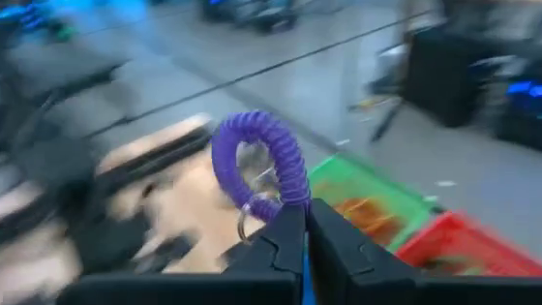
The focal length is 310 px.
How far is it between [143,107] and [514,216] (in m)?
2.874

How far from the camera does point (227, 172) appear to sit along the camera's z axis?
0.389 feet

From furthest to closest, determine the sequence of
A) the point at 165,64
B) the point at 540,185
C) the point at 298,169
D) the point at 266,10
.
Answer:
the point at 266,10, the point at 165,64, the point at 540,185, the point at 298,169

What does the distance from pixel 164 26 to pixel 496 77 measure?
4653 mm

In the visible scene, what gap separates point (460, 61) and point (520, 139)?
68.2cm

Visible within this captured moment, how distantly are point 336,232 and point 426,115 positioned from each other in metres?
2.596

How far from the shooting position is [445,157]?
78.94 inches

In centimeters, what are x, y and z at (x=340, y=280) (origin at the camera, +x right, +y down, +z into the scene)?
(1.4, 2.6, 6.3)

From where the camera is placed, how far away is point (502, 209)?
161.9 cm

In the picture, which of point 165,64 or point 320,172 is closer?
point 320,172

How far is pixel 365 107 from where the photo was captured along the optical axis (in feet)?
8.548

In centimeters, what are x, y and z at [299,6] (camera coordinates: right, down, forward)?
(42.8, -219.1, 472.2)

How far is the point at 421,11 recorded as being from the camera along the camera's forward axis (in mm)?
2840

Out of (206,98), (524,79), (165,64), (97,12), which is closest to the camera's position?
(524,79)

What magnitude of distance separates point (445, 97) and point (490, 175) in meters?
0.628

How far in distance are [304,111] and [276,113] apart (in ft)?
0.772

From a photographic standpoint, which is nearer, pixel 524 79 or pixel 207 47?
pixel 524 79

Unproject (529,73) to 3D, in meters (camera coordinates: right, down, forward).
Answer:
(1.611, -0.494, 1.902)

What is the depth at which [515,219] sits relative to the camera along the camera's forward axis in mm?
1560

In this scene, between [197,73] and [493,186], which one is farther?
[197,73]

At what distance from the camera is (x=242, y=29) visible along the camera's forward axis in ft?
15.452

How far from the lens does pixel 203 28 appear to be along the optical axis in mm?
4895

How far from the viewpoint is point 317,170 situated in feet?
1.473
